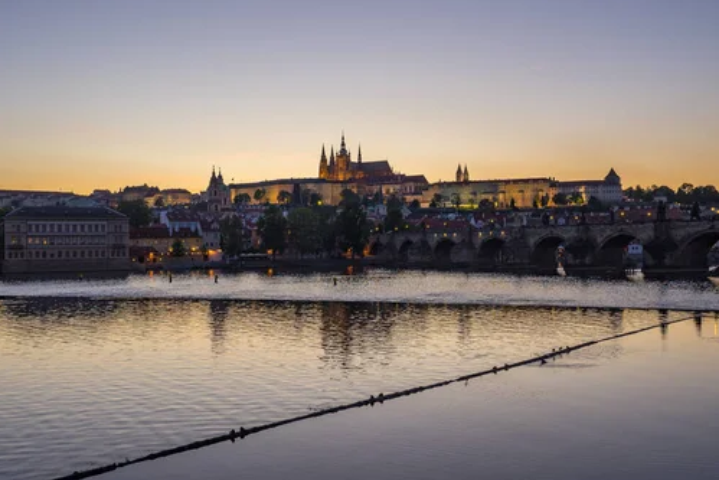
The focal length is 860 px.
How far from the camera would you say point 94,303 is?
220ft

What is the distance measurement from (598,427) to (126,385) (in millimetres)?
16673

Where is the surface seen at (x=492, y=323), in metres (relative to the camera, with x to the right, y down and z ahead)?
(7.90, 4.99, 51.47)

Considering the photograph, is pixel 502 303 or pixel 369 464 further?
pixel 502 303

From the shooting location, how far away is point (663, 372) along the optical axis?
113 ft

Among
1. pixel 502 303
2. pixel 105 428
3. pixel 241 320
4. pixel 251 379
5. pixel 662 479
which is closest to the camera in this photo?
pixel 662 479

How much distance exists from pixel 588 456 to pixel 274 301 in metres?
48.2

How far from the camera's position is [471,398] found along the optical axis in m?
28.7

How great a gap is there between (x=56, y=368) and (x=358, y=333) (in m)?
17.1

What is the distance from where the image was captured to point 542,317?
54608 mm

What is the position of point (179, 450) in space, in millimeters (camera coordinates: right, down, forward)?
(-4673, 5460, 22182)

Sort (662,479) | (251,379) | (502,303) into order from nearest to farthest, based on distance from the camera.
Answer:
1. (662,479)
2. (251,379)
3. (502,303)

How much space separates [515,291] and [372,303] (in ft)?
55.0

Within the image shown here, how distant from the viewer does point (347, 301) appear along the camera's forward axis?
228 feet

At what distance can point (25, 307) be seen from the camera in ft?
209

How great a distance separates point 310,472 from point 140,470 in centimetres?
412

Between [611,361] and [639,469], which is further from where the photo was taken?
[611,361]

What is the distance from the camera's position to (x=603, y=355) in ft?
126

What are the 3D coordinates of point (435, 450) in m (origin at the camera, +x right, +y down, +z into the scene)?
(2.03, 5.60, 22.98)

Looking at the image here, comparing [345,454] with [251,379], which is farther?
[251,379]

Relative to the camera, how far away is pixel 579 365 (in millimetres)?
35653

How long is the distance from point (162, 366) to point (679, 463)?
21.3m

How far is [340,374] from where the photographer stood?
33.5 m
